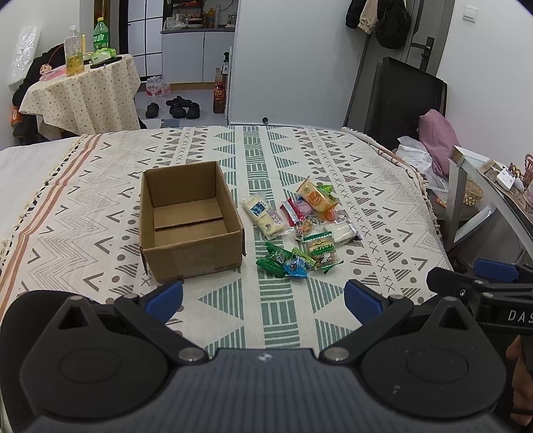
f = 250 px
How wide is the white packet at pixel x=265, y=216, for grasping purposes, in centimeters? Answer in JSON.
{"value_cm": 4.9}
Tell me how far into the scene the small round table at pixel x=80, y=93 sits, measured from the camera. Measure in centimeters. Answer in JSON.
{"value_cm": 69.4}
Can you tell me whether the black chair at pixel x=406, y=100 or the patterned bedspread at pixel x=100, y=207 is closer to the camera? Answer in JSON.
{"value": "patterned bedspread"}
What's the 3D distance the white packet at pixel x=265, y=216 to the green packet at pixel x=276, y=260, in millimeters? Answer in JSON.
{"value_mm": 107}
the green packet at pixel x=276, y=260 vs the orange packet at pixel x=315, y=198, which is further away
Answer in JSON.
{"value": "orange packet"}
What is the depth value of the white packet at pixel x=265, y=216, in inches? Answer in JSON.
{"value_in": 19.4}
